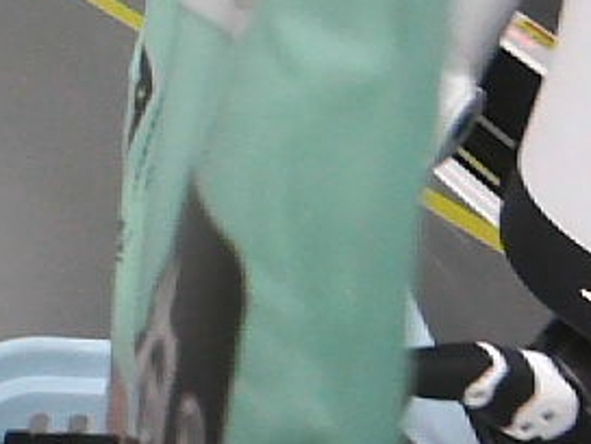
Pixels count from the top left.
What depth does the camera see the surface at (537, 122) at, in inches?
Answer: 28.0 in
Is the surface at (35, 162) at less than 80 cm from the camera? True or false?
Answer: false
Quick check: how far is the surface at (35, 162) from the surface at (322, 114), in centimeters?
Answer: 187.9 cm
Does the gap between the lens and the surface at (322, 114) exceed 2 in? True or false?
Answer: true
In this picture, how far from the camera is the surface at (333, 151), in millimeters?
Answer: 69 mm
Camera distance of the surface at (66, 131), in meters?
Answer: 2.003 m
